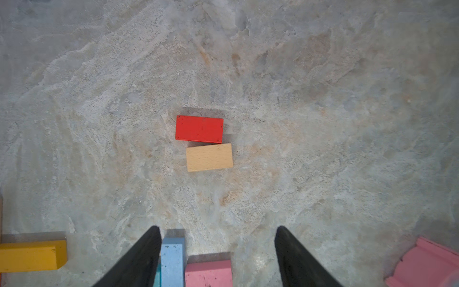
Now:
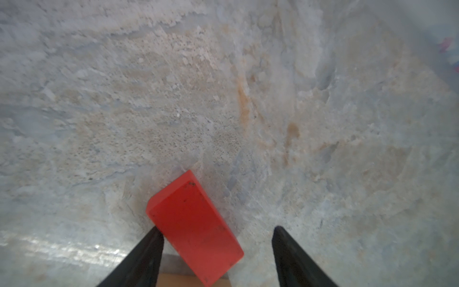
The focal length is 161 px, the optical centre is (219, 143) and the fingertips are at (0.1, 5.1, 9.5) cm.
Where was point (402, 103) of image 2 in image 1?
[305, 8]
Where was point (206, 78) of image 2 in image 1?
[184, 54]
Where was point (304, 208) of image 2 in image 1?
[261, 94]
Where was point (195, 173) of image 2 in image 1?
[194, 95]
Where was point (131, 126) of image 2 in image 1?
[162, 86]
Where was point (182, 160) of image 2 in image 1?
[186, 92]
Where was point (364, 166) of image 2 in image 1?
[294, 56]
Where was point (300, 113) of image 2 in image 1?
[235, 47]
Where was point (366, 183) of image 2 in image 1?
[301, 65]
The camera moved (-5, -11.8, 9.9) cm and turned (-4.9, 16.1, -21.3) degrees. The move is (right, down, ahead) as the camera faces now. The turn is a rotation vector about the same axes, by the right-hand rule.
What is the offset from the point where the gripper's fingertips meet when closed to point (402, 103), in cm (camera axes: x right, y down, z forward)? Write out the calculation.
In image 1: (305, 8)
Lens distortion: small
With the camera's turn undone = (305, 8) rotated by (4.9, -16.1, 21.3) degrees = (298, 35)
Shift in x = 298 - 402 = -104 px
Pixels from centre = 298 - 219 = 79 px
Depth = (focal length * move right - pixels from centre * move ahead) / shift = (161 * (-5) - 79 * 9.9) / (-104) = (-805 - 782.1) / (-104) = -1587.1 / (-104) = 15.3 cm
Right of the camera ~ 17.5 cm
Down from the camera ~ -3.5 cm
Offset = (right, down, depth) - fingertips = (17.5, -3.5, 15.3) - (0.1, 5.1, 9.5) = (17.4, -8.6, 5.8) cm
Would closing now pinch that exact spot? no
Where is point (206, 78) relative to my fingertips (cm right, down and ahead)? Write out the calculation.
In image 1: (184, 54)
Lens distortion: small, but non-square pixels can throw off triangulation
Depth by eye ~ 9.8 cm
Right of the camera ~ -0.8 cm
Down from the camera ~ -3.7 cm
Offset = (right, down, depth) - fingertips = (-0.8, -3.7, 9.8) - (0.1, 5.1, 9.5) = (-0.9, -8.8, 0.3) cm
Would closing now pinch that exact spot? no
